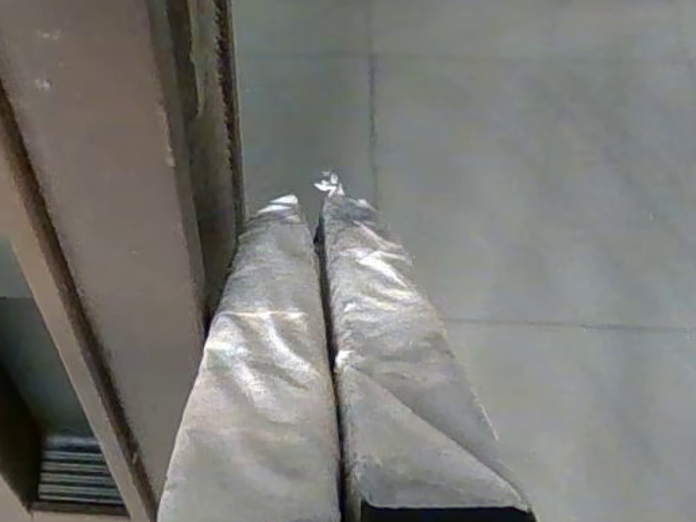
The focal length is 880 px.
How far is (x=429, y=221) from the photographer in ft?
4.707

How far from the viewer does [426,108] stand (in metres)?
1.563

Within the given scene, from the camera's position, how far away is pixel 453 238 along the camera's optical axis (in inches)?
55.95

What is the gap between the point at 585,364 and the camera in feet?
4.302

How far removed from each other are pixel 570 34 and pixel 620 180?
13.44 inches

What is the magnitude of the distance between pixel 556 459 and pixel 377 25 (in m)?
0.866

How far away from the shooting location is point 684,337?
1346 millimetres

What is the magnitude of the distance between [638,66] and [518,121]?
261 millimetres

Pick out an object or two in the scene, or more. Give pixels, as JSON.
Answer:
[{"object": "door", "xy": [70, 116]}]

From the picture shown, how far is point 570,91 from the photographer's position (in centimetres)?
160.5

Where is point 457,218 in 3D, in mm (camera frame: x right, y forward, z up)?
(169, 1441, 68)

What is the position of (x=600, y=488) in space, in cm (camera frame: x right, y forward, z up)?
(33.1, 121.0, -30.4)

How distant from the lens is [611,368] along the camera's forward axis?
131.1 centimetres

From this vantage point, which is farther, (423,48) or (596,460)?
(423,48)

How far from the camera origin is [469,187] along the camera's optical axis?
147.7 centimetres

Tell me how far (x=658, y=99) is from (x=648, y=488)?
2.354 ft
